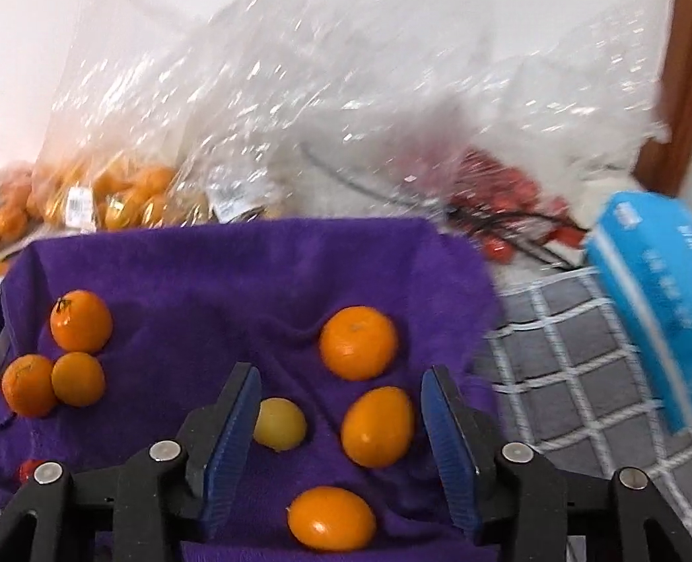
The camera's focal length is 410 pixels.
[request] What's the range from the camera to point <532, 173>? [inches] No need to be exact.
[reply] 12 in
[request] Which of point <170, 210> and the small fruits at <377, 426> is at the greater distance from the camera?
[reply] point <170, 210>
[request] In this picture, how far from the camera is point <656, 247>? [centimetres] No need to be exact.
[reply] 19 cm
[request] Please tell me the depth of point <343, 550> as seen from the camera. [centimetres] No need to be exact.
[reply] 14 cm
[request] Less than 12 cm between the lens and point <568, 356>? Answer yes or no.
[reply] no
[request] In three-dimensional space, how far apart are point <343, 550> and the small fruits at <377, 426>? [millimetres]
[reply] 59 mm
